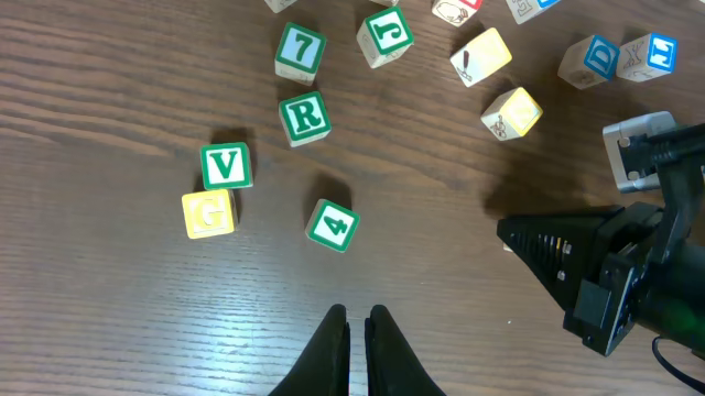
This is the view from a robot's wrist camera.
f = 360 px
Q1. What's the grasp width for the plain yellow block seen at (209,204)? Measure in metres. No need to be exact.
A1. Best guess: 0.03 metres.

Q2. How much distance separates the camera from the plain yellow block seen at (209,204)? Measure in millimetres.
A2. 241 millimetres, roughly.

